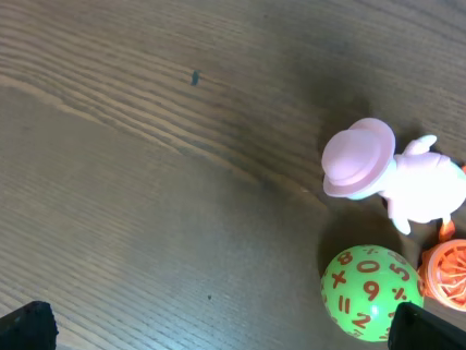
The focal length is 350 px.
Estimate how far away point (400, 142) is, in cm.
30.6
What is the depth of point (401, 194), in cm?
26.4
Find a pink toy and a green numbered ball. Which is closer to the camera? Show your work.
Pink toy: pixel (420, 181), depth ≈ 25.8 cm
Green numbered ball: pixel (369, 278), depth ≈ 22.5 cm
Depths: 22.5 < 25.8
Answer: green numbered ball
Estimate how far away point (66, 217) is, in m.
0.313
